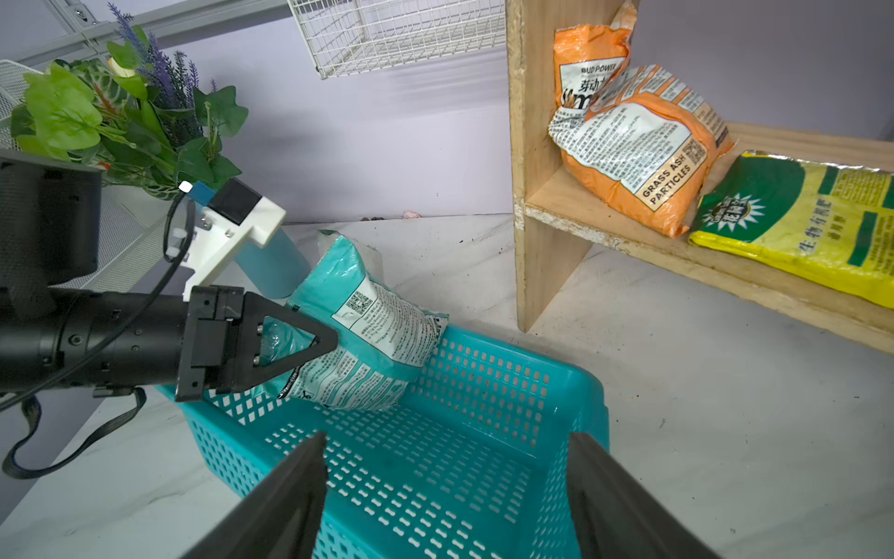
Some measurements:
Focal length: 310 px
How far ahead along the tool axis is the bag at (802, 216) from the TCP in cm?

12.9

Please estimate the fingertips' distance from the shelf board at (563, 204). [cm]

24.1

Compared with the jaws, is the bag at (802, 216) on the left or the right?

right

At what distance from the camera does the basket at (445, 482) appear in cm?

28.0

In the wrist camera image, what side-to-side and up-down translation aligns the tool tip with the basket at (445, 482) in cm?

0.2 right, then 19.3 down

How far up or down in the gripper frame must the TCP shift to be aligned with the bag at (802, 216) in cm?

3.1 up

